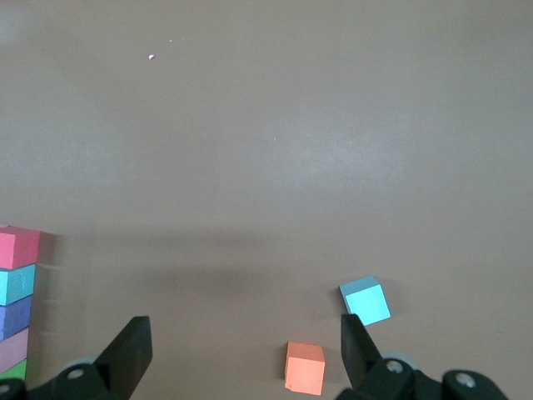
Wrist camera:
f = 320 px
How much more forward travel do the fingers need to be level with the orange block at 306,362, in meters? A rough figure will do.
In the pointing direction, the distance still to close between the jaws and the orange block at 306,362 is 0.36 meters.
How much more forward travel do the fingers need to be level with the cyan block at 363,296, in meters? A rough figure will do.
In the pointing direction, the distance still to close between the jaws and the cyan block at 363,296 is 0.36 meters.
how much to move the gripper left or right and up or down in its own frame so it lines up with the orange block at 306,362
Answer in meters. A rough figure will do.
Aligning the claw with the orange block at 306,362 in the end effector's frame takes 0.08 meters to the right and 0.26 meters down.
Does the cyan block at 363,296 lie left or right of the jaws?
To bring the tool in line with the cyan block at 363,296, nudge it right.
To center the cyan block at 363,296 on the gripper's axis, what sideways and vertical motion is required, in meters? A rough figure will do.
To line the gripper up with the cyan block at 363,296 in its own frame, it should move 0.17 meters to the right and 0.14 meters down.
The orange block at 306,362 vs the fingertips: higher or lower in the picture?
In the picture, the orange block at 306,362 appears lower than the fingertips.
